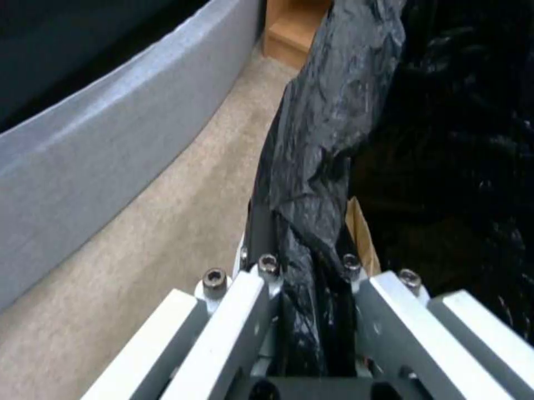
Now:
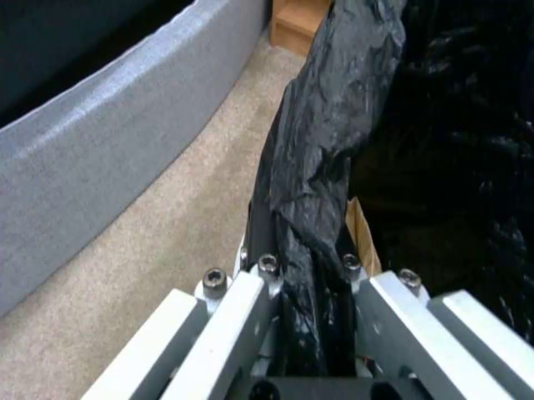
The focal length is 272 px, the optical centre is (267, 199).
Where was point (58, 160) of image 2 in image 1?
[70, 155]
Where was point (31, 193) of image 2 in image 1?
[45, 185]
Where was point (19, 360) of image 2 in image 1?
[27, 344]
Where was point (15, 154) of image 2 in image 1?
[34, 147]
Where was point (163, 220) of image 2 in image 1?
[164, 216]
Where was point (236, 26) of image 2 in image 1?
[233, 38]
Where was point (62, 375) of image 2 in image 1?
[70, 358]
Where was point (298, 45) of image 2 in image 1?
[289, 56]
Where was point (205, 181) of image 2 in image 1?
[203, 180]
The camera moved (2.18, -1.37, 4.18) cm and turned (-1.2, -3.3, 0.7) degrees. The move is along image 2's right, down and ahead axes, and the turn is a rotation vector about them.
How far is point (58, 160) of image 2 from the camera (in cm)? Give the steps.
Same point in image 1: (70, 155)
Lens distortion: small, but non-square pixels can throw off triangulation
Depth by eye ≈ 37.3 cm
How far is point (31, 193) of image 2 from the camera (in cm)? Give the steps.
Same point in image 1: (45, 185)
Lens distortion: small
Corrected for the turn = (45, 185) rotated by (1.2, 3.3, -0.7) degrees = (70, 183)
Disparity in x = 70 - 31 = 39 px
Pixels from centre = 70 - 267 = -197 px
Depth = (focal length * move right - pixels from centre * move ahead) / disparity = (272 * 2.18 - (-197) * 4.18) / 39 = (592.96 - (-823.46)) / 39 = 1416.42 / 39 = 36.3 cm
